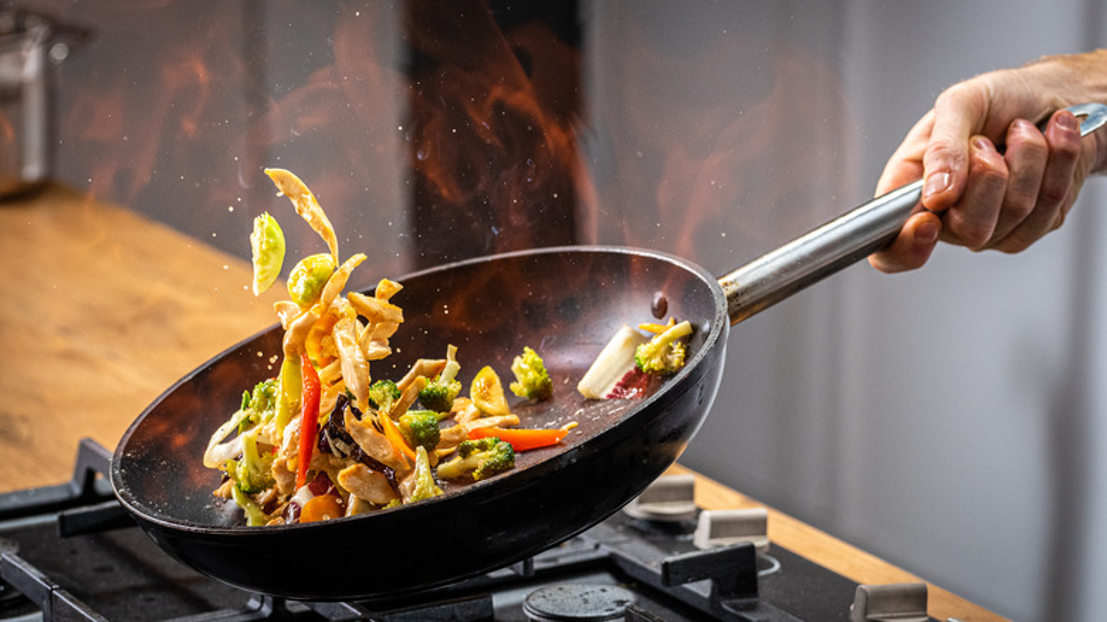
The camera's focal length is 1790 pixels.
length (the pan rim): 28 centimeters
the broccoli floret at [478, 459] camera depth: 85 centimeters
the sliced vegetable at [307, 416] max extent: 6 centimeters
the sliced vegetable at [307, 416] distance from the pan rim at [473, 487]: 13 centimeters
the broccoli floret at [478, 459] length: 4 centimeters
